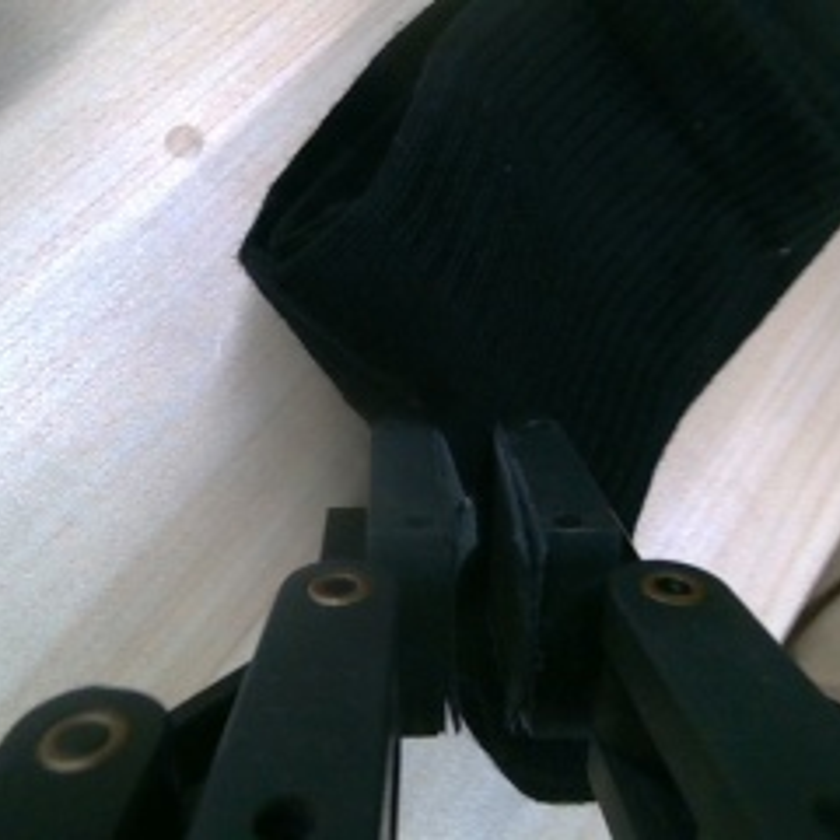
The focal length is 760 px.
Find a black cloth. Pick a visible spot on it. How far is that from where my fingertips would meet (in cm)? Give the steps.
Where the fingertips would meet: pixel (419, 387), depth: about 10.8 cm
Black cloth: pixel (589, 166), depth: about 11.7 cm
Forward = object depth - fingertip depth = 11.7 - 10.8 = 0.9 cm
Right of the fingertips: about 2.7 cm
Down from the fingertips: about -3.5 cm
Total distance = sqrt(forward^2 + right^2 + down^2) = sqrt(0.9^2 + 2.7^2 + (-3.5)^2) = 4.5 cm
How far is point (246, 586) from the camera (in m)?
0.126
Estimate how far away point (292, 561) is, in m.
0.129
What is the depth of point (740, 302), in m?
0.129
